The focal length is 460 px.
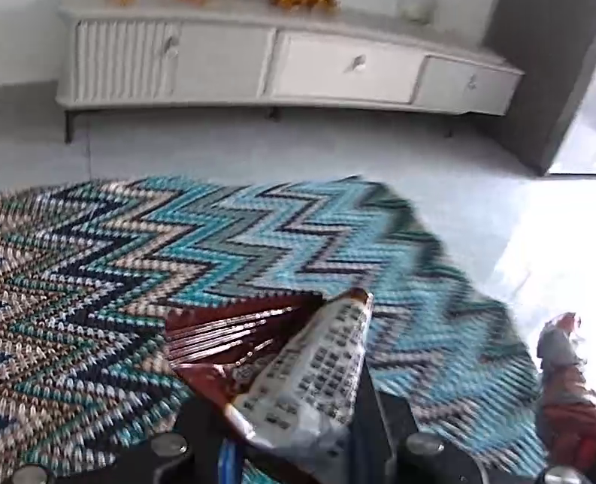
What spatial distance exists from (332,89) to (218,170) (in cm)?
52.1

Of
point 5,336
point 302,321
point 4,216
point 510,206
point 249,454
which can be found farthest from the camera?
point 510,206

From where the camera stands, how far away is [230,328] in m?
0.100

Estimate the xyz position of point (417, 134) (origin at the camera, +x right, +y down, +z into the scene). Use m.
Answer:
(0.494, -0.444, 1.829)

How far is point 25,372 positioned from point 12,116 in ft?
4.633

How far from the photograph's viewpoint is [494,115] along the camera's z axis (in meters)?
2.015

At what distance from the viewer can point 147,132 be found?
1371 mm

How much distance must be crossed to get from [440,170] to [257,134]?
2.211 feet

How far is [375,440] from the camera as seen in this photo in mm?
82

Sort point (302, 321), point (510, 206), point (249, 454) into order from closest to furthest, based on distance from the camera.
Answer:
point (249, 454), point (302, 321), point (510, 206)

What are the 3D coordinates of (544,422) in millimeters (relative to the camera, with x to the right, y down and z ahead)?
(82, 61, 130)

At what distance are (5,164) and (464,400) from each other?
1274 mm

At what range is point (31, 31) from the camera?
1.198m

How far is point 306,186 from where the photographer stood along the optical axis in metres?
0.419

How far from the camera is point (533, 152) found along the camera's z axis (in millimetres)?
1850

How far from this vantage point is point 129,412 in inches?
8.79

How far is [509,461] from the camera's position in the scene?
242 millimetres

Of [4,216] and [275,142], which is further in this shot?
[275,142]

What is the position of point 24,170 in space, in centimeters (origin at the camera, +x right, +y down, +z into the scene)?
(-74.8, -19.4, 109.4)

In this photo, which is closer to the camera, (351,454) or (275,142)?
(351,454)

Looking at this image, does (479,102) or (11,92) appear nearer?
(11,92)

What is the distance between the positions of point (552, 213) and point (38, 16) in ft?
6.463

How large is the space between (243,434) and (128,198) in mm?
306
